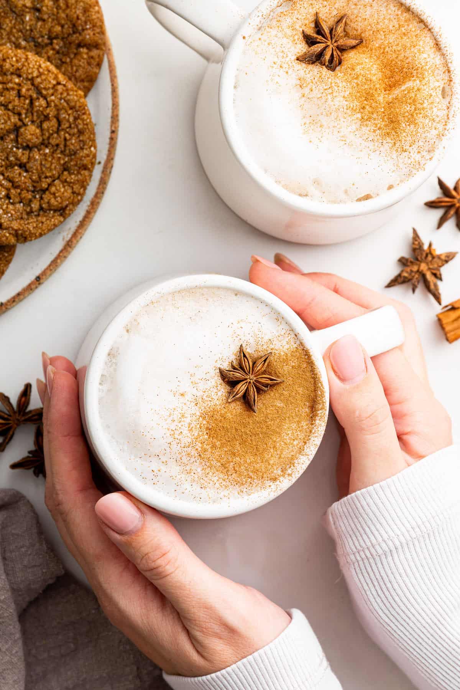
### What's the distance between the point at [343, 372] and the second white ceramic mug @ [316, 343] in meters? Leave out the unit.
0.016

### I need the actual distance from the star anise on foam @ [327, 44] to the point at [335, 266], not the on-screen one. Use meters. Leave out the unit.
0.118

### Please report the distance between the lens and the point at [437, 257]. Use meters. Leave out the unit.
0.365

